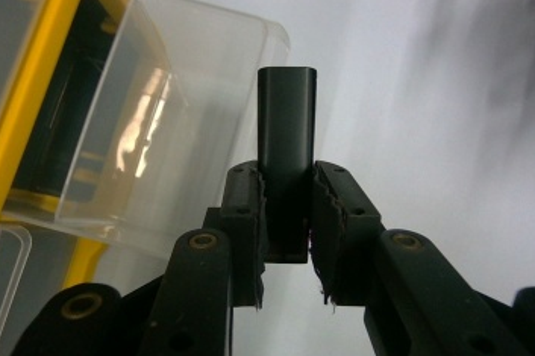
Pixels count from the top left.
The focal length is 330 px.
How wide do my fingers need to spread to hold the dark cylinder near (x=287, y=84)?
approximately 15 millimeters
